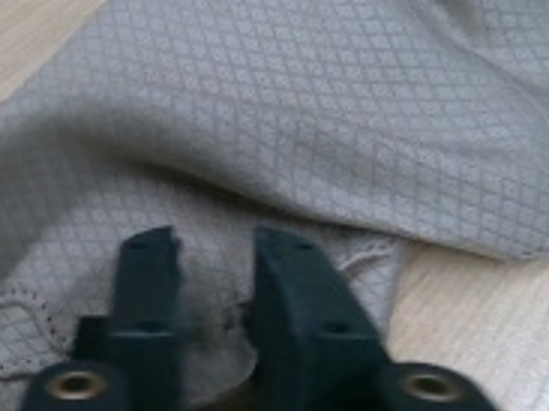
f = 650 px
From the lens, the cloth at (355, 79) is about 11.1cm away.
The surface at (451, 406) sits 6.8cm from the camera.
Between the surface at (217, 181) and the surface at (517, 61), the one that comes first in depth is the surface at (217, 181).
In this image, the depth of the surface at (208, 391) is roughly 9.1cm.
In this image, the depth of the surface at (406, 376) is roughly 7.2cm.
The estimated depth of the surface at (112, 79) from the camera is 9.9cm.
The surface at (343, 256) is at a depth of 10.2cm.
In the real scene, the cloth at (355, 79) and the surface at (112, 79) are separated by 3.9cm, point to point.
